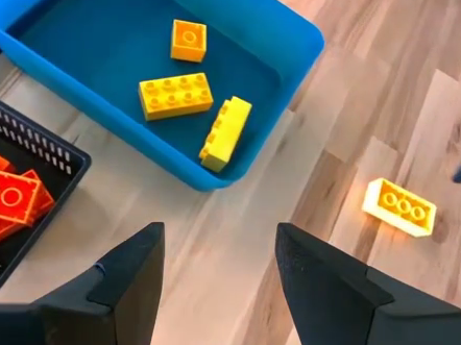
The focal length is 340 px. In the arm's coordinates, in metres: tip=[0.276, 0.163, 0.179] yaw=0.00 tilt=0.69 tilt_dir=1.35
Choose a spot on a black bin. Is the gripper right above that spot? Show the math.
Black bin: pixel (38, 138)
Going straight down, the gripper lands at: (168, 273)
Gap right in the picture ≈ -0.108 m
Gap up in the picture ≈ 0.099 m
Picture right, in the arm's axes = (cos(yaw), sin(yaw)) = (cos(0.00), sin(0.00)) = (1.000, 0.000)
Picture up, in the arm's axes = (-sin(yaw), cos(yaw)) = (0.000, 1.000)
Move = gap right × picture right + gap up × picture up = -0.108 × (1.000, 0.000) + 0.099 × (0.000, 1.000) = (-0.108, 0.099) m
Goal = tip + move = (0.276, 0.163) + (-0.108, 0.099) = (0.168, 0.262) m
Distance to move = √((-0.108)² + 0.099²) = 0.147 m
Lined up (within 0.02 m)? 0.147 ≥ 0.02, so no
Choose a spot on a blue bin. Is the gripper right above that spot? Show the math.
Blue bin: pixel (297, 38)
Going straight down, the gripper lands at: (168, 273)
Gap right in the picture ≈ 0.117 m
Gap up in the picture ≈ 0.221 m
Picture right, in the arm's axes = (cos(yaw), sin(yaw)) = (cos(0.00), sin(0.00)) = (1.000, 0.000)
Picture up, in the arm's axes = (-sin(yaw), cos(yaw)) = (0.000, 1.000)
Move = gap right × picture right + gap up × picture up = 0.117 × (1.000, 0.000) + 0.221 × (0.000, 1.000) = (0.117, 0.221) m
Goal = tip + move = (0.276, 0.163) + (0.117, 0.221) = (0.393, 0.384) m
Distance to move = √(0.117² + 0.221²) = 0.250 m
Lined up (within 0.02 m)? 0.250 ≥ 0.02, so no
